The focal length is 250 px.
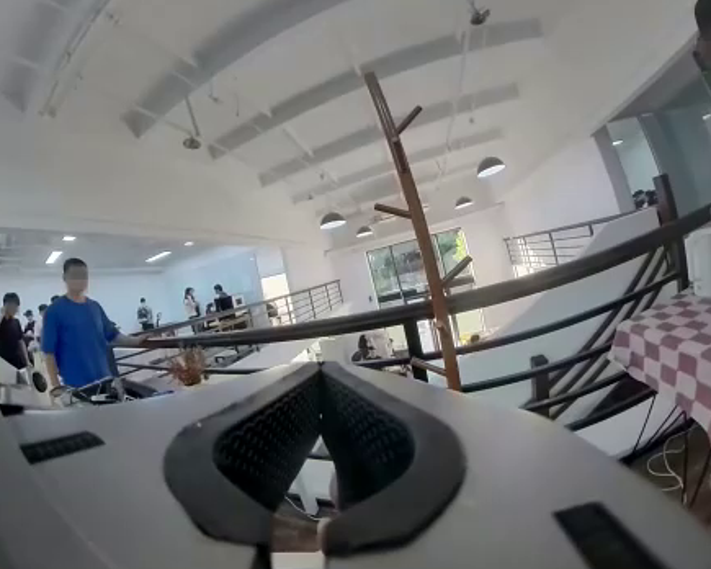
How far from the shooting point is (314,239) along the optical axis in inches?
248.88

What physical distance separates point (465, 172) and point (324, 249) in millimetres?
4255

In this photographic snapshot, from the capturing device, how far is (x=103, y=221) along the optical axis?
1968 millimetres

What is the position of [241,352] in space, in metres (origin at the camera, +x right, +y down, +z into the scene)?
(-2.033, 1.282, 4.181)

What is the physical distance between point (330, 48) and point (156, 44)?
187.4 cm

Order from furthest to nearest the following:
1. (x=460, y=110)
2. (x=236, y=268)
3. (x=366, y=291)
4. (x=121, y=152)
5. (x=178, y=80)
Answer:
(x=366, y=291), (x=236, y=268), (x=460, y=110), (x=121, y=152), (x=178, y=80)

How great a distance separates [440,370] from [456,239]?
668.9 centimetres

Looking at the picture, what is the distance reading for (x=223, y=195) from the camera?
12.577 ft

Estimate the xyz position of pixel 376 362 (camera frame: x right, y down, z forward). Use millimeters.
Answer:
(95, 340, 1086)

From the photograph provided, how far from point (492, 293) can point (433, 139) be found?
477.3 centimetres

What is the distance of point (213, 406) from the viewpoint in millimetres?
66

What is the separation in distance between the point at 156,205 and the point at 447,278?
12.423ft

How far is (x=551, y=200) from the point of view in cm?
394.9

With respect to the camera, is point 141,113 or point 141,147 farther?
point 141,147

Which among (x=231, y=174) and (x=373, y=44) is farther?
(x=231, y=174)

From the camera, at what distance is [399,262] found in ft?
23.465

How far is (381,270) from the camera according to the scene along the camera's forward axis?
23.902 feet

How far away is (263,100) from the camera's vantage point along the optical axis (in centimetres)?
259.2

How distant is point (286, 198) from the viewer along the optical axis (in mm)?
5352

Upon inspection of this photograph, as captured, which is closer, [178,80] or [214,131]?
[178,80]

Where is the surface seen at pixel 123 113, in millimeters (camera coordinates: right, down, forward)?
(-2683, -1912, 1689)

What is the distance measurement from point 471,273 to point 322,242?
13.581 feet

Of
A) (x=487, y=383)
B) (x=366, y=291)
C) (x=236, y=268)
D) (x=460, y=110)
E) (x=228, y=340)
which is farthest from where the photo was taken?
(x=366, y=291)
